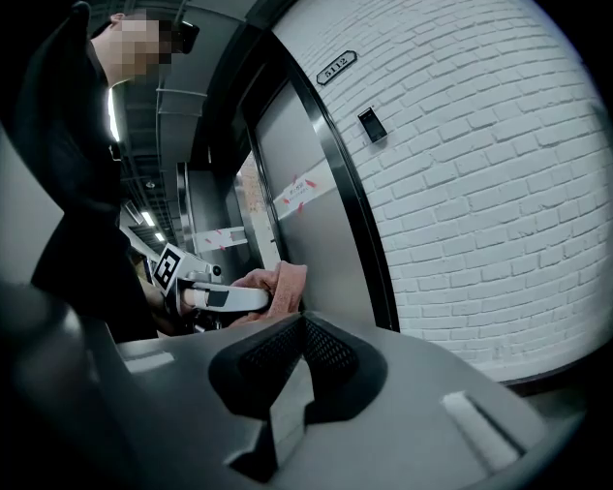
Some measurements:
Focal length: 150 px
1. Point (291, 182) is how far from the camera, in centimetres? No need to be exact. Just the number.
114
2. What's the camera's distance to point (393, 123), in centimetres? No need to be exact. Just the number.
42
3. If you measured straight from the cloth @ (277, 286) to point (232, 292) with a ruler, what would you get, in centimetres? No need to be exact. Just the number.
6
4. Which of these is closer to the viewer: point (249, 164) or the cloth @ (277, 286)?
cloth @ (277, 286)
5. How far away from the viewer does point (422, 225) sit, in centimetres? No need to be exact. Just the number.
45
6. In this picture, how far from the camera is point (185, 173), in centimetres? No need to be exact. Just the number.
151
